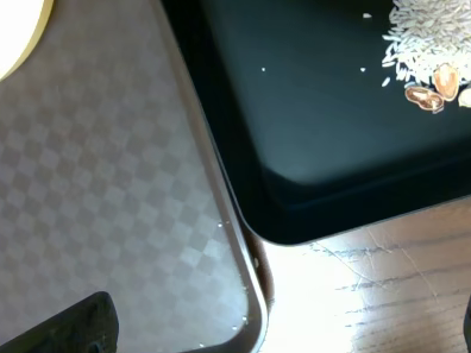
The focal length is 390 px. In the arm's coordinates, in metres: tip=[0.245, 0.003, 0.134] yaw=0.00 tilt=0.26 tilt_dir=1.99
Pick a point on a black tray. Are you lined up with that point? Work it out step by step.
Black tray: at (340, 159)
Where the gripper would land: (310, 196)
Error right in the image: about 0.017 m
Error up in the image: about 0.023 m
Image right, in the arm's axes = (cos(yaw), sin(yaw)) = (cos(0.00), sin(0.00)) = (1.000, 0.000)
Image up, in the arm's axes = (-sin(yaw), cos(yaw)) = (0.000, 1.000)
Move = error right * image right + error up * image up = 0.017 * (1.000, 0.000) + 0.023 * (0.000, 1.000) = (0.017, 0.023) m
Goal = tip + move = (0.245, 0.003) + (0.017, 0.023) = (0.262, 0.026) m
Distance to move = sqrt(0.017^2 + 0.023^2) = 0.029 m
Lined up (within 0.02 m)? 0.029 >= 0.02, so no
